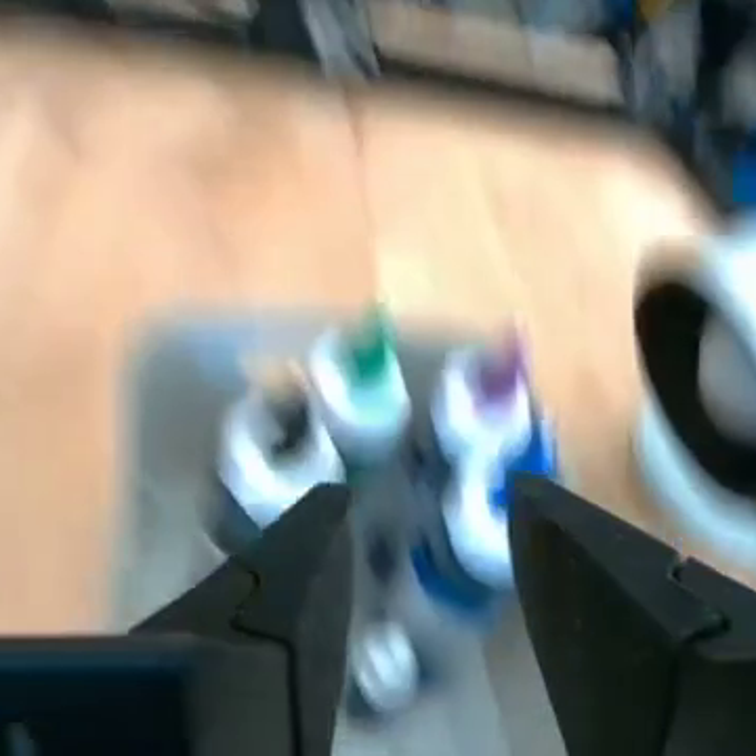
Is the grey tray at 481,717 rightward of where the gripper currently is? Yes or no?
Yes
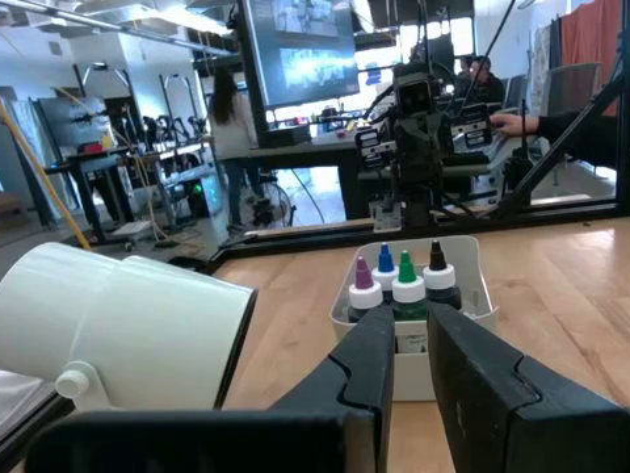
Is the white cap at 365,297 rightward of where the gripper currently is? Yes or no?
No
